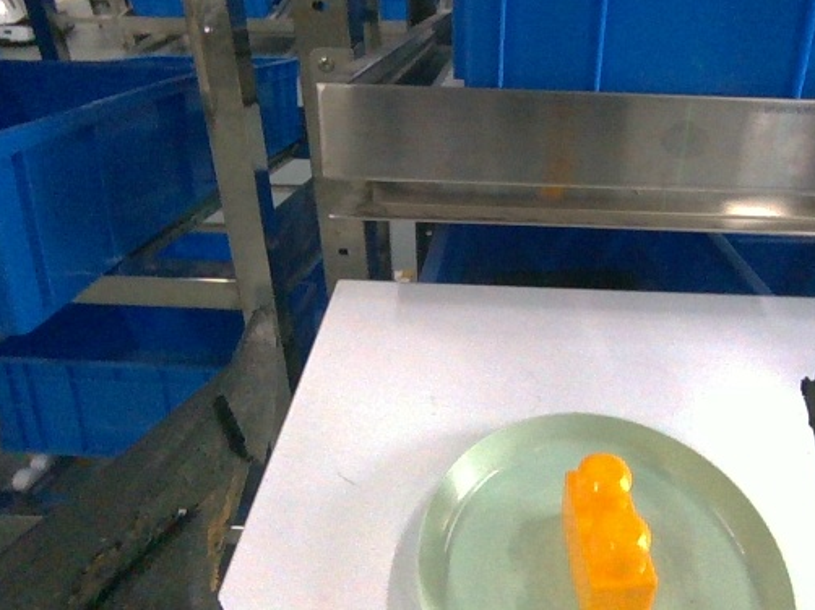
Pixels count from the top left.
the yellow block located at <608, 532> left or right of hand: right
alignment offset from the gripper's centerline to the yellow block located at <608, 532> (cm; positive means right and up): 5.2, -19.8
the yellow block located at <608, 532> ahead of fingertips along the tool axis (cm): 11.2
